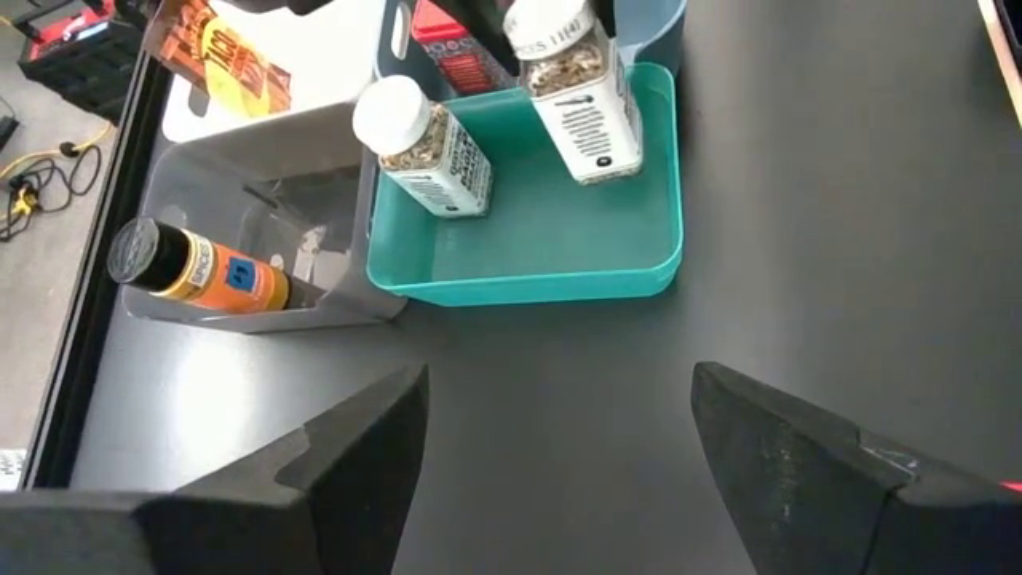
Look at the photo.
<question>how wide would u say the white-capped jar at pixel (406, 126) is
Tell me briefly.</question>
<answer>Around 5.2 centimetres, I'd say.</answer>
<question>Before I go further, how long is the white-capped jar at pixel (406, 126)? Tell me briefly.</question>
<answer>Roughly 11.1 centimetres.</answer>
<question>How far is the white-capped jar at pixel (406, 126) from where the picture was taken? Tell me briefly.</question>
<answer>Roughly 28.4 centimetres.</answer>
